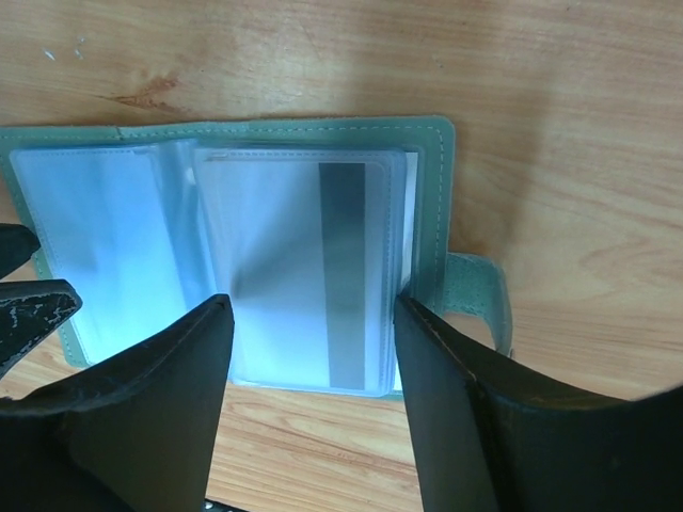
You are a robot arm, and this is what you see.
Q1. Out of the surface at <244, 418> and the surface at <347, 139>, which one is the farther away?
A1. The surface at <244, 418>.

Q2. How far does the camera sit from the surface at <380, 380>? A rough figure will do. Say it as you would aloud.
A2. Sixteen centimetres.

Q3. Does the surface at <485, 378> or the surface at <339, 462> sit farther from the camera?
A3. The surface at <339, 462>.

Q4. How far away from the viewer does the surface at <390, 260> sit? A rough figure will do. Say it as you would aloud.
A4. Fourteen centimetres.

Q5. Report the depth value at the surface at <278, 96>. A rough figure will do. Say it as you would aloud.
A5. Thirteen centimetres.

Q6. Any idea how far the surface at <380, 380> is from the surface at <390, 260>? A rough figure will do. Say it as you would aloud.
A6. Five centimetres.

